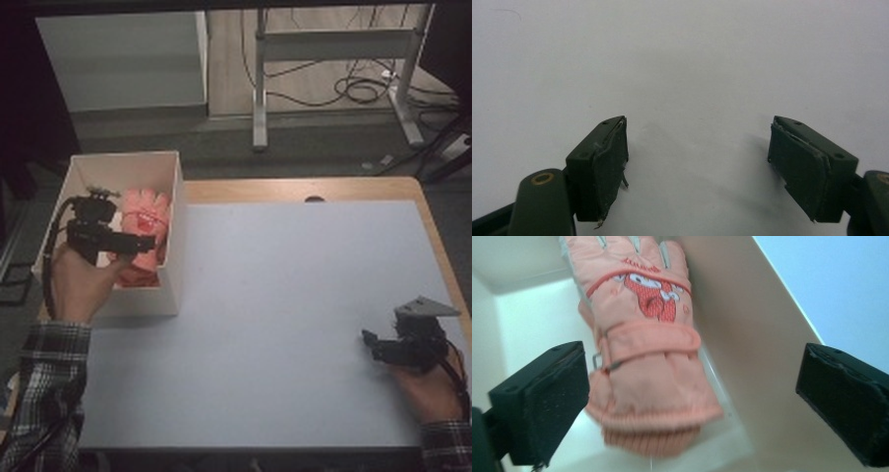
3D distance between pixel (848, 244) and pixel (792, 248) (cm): 9.3
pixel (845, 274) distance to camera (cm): 32.3
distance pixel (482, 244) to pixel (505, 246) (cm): 1.8
